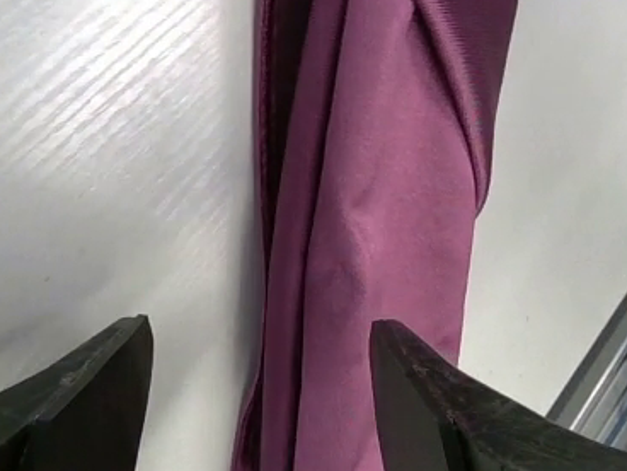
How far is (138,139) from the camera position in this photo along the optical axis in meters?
0.157

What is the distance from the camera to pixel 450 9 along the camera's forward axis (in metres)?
0.173

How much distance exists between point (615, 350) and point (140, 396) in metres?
0.351

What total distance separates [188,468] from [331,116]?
0.365 feet

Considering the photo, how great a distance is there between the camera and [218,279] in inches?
7.28

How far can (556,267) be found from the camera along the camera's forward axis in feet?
1.059

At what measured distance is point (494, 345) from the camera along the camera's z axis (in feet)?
0.995

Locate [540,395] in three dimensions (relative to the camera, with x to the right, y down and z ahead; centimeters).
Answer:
(12.0, 8.4, 35.3)

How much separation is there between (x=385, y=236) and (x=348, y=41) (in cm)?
5.3

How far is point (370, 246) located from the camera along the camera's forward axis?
17.9cm

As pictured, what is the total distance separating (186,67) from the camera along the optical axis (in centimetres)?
16.1

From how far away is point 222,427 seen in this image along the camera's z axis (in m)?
0.201

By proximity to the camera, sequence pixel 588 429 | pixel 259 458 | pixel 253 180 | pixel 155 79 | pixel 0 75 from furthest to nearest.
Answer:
pixel 588 429 > pixel 259 458 > pixel 253 180 > pixel 155 79 > pixel 0 75

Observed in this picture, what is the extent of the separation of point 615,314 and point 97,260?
1.083 ft

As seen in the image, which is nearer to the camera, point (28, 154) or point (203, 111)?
point (28, 154)

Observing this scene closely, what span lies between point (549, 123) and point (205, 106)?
170 mm

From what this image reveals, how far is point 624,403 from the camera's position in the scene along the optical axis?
1.465ft

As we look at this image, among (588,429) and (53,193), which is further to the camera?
(588,429)

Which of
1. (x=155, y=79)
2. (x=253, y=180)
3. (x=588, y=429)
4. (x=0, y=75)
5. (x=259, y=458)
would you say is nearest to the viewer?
(x=0, y=75)

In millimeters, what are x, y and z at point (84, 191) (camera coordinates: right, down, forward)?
(-53, -10, 151)

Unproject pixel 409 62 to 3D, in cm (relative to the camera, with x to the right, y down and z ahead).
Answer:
(2.4, -4.4, 17.3)

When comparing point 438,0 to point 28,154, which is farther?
point 438,0

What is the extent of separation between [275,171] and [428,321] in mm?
69
